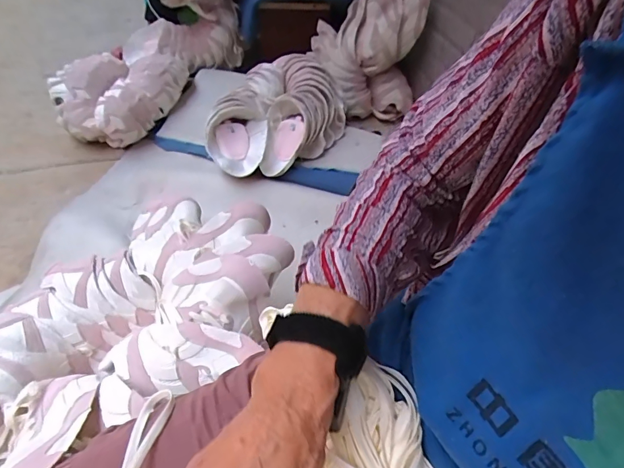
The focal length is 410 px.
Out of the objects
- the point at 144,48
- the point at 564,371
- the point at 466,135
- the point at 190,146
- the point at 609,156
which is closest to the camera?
the point at 609,156

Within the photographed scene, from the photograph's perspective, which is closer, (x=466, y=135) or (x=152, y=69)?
(x=466, y=135)

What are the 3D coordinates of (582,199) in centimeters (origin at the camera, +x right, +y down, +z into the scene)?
(12.5, -1.6, 18.8)

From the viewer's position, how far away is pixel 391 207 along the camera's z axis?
0.966ft

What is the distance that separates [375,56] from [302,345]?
3.747ft

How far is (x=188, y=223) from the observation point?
0.743 metres

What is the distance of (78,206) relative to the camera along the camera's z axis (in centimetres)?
93.9

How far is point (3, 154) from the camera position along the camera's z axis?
1.211 m

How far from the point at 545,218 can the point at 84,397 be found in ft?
1.874

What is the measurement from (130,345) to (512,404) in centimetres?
53.2

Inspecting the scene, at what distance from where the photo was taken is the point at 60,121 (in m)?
1.239

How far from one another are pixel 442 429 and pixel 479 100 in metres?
0.205

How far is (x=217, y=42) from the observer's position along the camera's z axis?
4.945 feet

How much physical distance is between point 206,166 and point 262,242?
580 millimetres

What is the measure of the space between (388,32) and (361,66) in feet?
0.388

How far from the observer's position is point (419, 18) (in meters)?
1.141

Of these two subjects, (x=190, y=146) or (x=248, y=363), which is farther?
(x=190, y=146)

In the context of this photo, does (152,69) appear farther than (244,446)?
Yes

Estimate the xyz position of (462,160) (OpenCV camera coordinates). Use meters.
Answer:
(0.100, -0.049, 0.270)

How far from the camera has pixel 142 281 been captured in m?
0.698

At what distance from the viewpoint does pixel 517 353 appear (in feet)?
0.748

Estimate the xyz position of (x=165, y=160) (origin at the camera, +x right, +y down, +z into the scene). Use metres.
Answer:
(-0.432, -0.218, 1.194)

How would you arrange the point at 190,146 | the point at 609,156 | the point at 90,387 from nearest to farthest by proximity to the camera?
the point at 609,156
the point at 90,387
the point at 190,146
